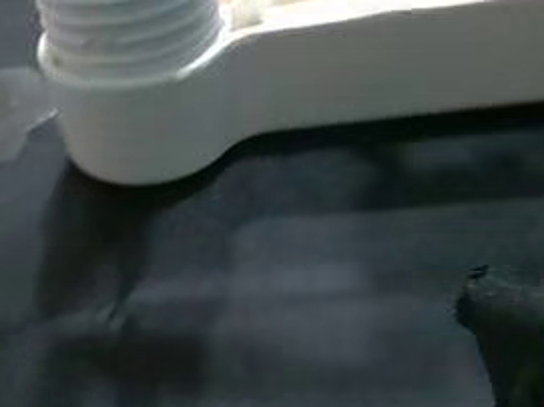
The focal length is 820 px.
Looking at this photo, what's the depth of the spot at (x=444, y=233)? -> 20.9 centimetres.
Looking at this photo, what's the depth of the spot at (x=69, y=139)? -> 22.9 centimetres.
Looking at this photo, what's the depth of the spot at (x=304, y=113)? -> 23.8 centimetres.
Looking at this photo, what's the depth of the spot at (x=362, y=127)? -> 24.4 centimetres.
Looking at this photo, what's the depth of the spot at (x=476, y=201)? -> 21.6 centimetres.
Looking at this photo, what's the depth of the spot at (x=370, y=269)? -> 20.2 centimetres.
